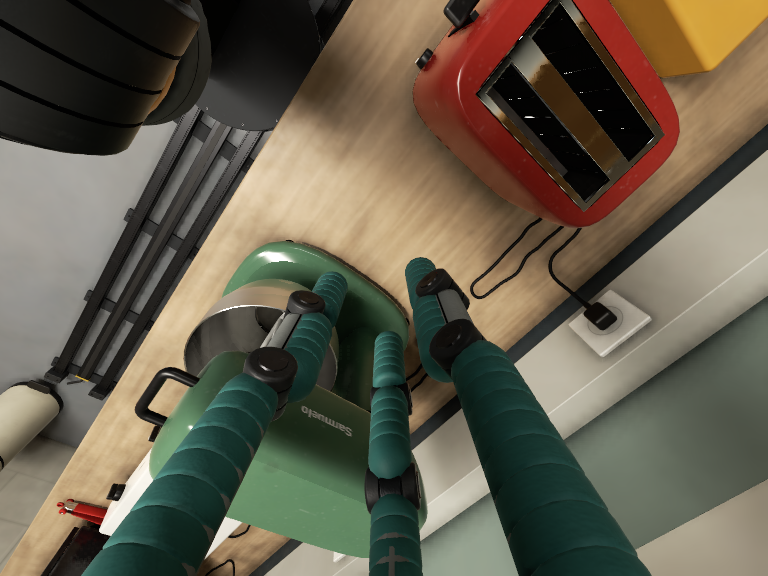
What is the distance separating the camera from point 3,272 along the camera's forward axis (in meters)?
1.423

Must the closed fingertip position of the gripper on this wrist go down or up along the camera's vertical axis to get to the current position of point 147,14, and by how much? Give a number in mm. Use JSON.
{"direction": "up", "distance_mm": 125}

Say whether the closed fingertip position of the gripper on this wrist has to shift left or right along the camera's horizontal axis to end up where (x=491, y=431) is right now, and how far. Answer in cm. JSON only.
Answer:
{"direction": "right", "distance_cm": 2.2}

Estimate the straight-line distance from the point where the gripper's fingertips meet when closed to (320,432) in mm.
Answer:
240

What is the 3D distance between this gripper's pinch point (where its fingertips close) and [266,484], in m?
0.254

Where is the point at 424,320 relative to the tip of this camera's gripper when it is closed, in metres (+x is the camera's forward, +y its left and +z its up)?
(-0.055, -0.016, 0.001)

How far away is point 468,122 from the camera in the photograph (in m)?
0.331

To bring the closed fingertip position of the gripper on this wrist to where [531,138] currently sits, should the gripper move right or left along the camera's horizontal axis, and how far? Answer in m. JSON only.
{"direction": "right", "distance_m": 0.182}

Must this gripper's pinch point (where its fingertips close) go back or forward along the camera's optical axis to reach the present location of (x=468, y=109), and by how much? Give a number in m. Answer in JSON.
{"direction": "forward", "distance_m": 0.157}

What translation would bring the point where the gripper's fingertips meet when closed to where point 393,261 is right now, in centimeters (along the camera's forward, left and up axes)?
(43.1, -1.9, 6.0)

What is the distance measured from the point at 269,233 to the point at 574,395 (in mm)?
538

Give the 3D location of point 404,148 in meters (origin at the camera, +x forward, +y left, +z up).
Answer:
(0.513, -0.032, 0.215)

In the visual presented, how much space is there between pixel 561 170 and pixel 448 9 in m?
0.232

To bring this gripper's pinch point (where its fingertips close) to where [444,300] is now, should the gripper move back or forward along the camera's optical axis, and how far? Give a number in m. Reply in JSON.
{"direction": "back", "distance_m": 0.050}

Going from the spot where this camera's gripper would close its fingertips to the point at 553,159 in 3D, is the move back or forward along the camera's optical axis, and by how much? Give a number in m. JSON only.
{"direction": "forward", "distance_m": 0.253}

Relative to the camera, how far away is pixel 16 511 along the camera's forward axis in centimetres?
159.5

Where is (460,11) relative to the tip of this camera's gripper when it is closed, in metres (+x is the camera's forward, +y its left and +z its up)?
(0.144, -0.073, 0.270)

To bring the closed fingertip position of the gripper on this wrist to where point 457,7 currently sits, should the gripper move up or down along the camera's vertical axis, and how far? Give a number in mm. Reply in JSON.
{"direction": "up", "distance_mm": 272}

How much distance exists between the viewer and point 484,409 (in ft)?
0.219
